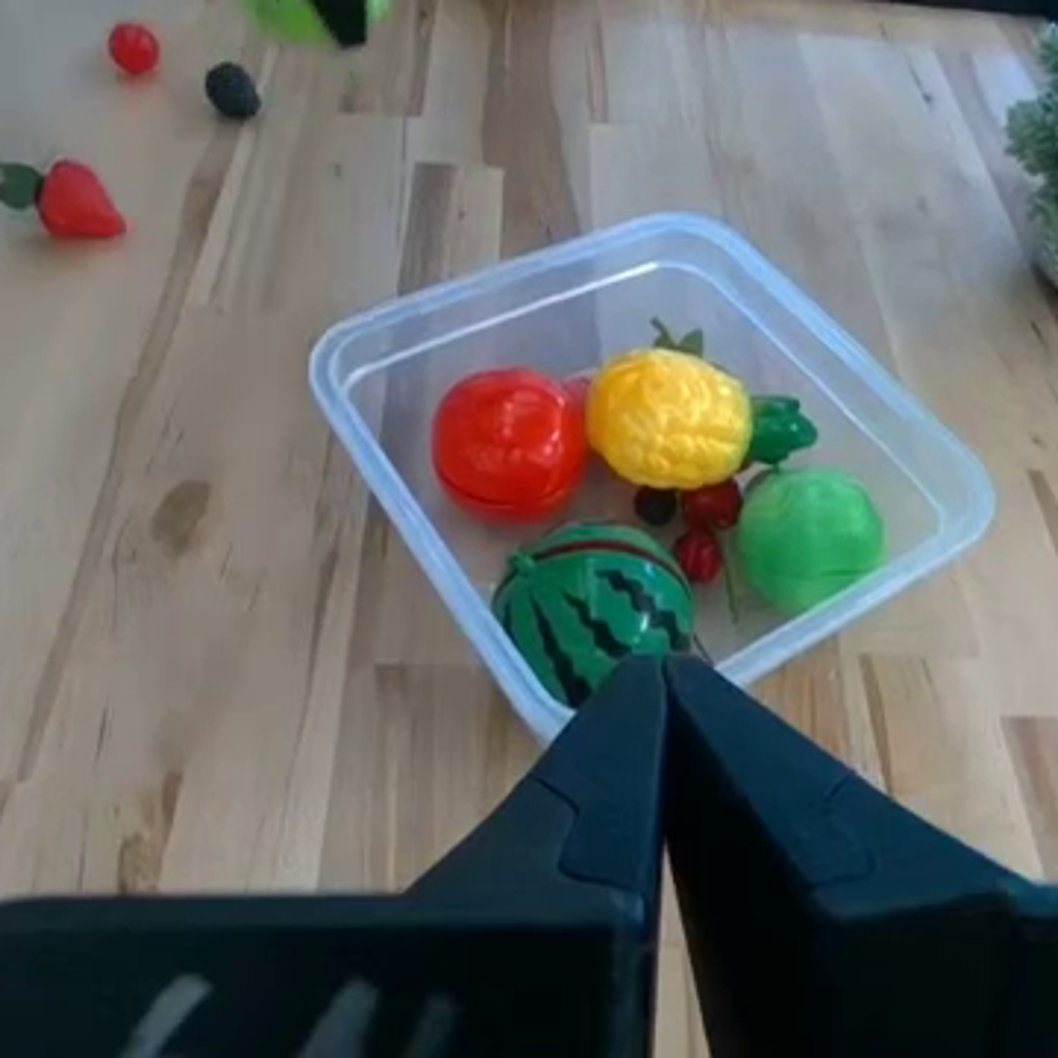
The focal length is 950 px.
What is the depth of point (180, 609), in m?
0.335
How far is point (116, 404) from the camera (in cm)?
38.7
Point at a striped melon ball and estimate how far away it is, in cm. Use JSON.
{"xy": [592, 603], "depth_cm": 27.6}
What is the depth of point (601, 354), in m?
0.419
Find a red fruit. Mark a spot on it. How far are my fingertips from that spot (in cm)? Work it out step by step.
Where the fingertips would meet: at (660, 697), depth ≈ 10.9 cm
Red fruit: at (69, 195), depth ≈ 42.6 cm
Forward = object depth - fingertip depth = 42.6 - 10.9 = 31.7 cm
Right of the fingertips ≈ -23.6 cm
Down from the fingertips ≈ -17.2 cm
Distance = √(forward² + right² + down²) = √(31.7² + (-23.6)² + (-17.2)²) = 43.1 cm
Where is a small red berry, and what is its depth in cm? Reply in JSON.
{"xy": [700, 539], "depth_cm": 35.8}
